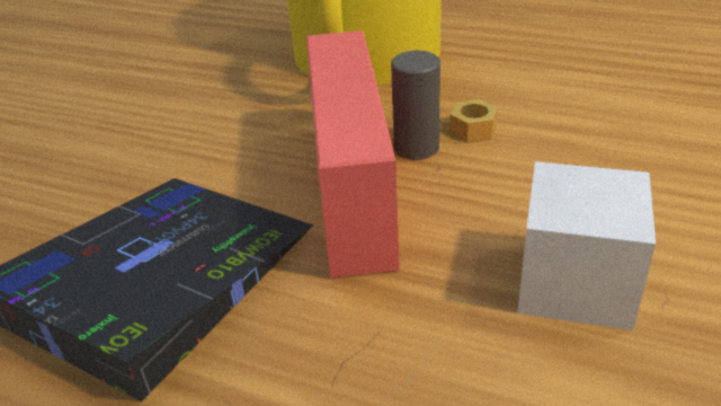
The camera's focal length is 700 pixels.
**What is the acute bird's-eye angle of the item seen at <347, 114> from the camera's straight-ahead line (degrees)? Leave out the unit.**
3

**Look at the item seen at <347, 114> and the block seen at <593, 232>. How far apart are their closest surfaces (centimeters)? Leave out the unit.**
4.2

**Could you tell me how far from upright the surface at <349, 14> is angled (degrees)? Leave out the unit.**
0

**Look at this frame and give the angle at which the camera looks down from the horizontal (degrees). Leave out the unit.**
37

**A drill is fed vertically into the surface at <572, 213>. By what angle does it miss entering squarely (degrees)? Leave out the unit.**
0

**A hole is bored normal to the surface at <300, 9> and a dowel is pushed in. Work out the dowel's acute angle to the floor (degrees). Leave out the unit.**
0

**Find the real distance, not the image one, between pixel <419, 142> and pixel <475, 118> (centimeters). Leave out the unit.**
3.0

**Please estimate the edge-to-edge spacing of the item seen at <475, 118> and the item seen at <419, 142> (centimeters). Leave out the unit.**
0.9

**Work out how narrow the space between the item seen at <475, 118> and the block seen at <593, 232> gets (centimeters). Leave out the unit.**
7.1

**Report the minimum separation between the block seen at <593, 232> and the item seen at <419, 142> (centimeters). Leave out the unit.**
6.6

